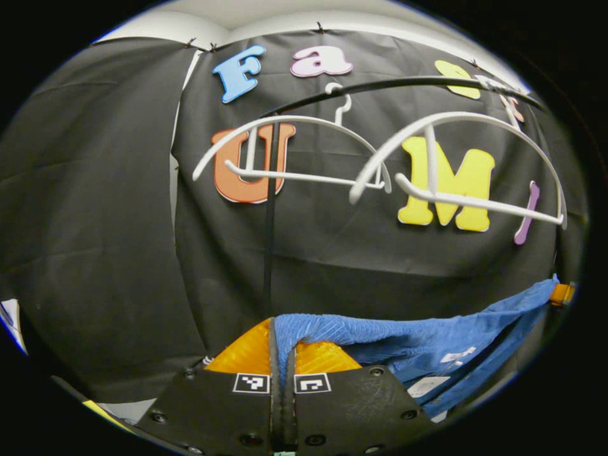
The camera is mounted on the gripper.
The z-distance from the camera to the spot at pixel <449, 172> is 46.3 centimetres.
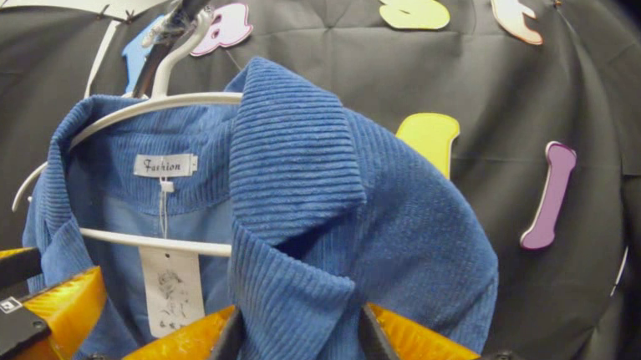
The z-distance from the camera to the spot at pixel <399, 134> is 55.3 centimetres.
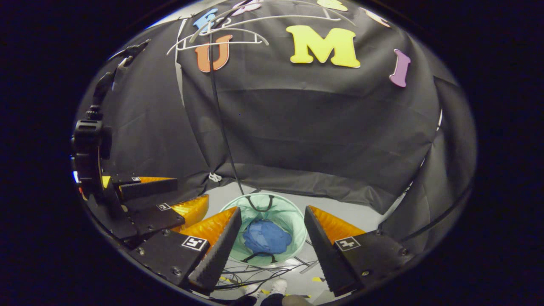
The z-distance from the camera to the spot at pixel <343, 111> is 63.7 centimetres.
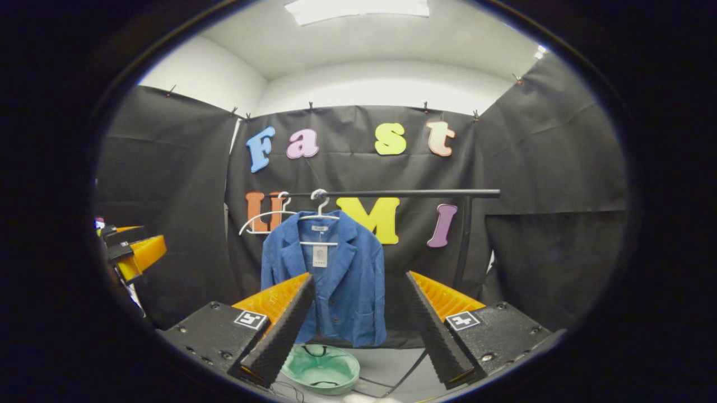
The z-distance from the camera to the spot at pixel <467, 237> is 31.1 centimetres.
